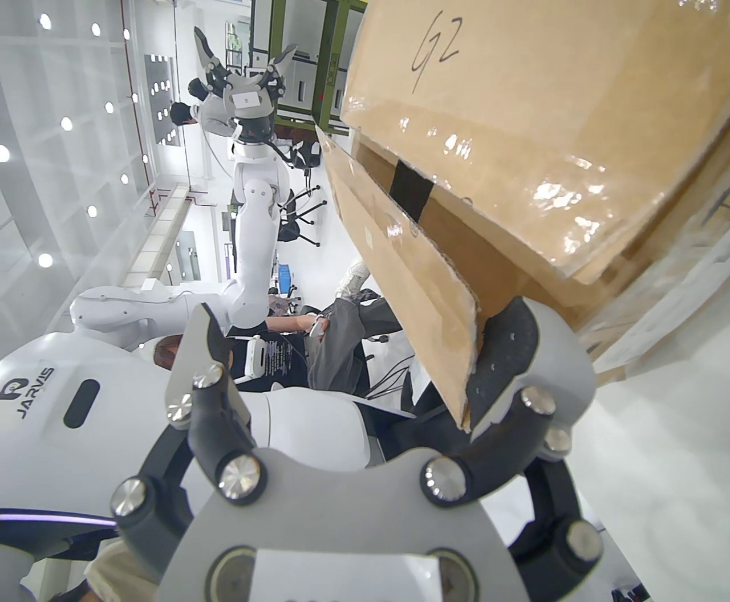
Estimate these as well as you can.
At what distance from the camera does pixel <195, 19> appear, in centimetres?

417.9 centimetres

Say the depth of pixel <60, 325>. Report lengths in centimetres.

360.4 centimetres

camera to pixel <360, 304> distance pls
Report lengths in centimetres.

103.7 centimetres

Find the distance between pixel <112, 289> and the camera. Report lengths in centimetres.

52.6 centimetres

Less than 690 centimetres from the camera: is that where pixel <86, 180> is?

yes

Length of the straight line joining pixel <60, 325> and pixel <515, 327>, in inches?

220.2 inches

